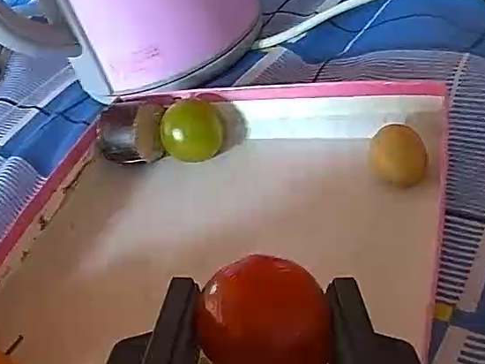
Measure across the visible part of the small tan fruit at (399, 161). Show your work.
Actual size: about 2.8 cm
Edge pixels: (399, 123), (399, 188)
Apparent size = 188 - 123 = 65 px
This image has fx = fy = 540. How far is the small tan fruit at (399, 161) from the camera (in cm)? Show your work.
Depth = focal length * actual size / apparent size = 540 * 2.8 / 65 = 23.3 cm
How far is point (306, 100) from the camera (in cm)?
26.5
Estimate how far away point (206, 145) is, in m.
0.278
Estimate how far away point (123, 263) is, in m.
0.242
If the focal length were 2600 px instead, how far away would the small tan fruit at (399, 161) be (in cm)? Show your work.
Depth = focal length * actual size / apparent size = 2600 * 2.8 / 65 = 112.0 cm
